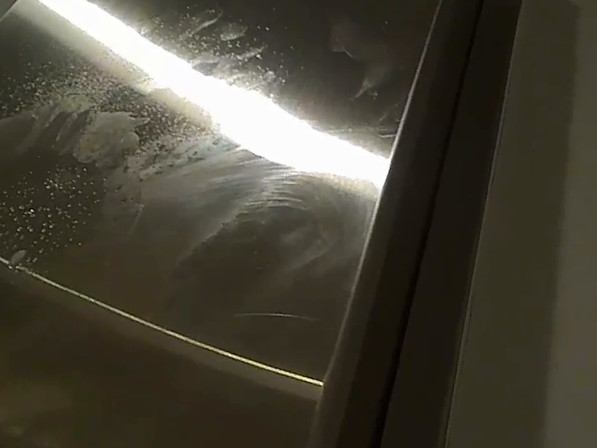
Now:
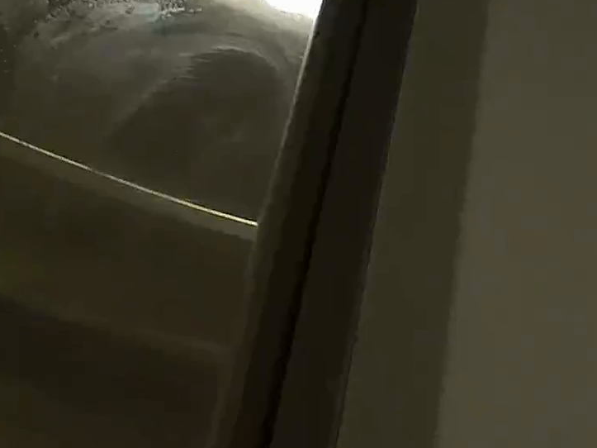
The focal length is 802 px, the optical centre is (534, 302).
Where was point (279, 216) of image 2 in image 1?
[363, 316]
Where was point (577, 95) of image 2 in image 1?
out of view
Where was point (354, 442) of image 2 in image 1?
out of view
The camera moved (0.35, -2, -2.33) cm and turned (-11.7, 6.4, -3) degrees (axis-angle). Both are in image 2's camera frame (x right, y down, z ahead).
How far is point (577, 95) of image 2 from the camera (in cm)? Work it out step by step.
Same point in image 1: out of view, so can't triangulate
Depth ≈ 36.6 cm
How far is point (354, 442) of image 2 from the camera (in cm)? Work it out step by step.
Same point in image 1: out of view, so can't triangulate
Depth ≈ 29.4 cm
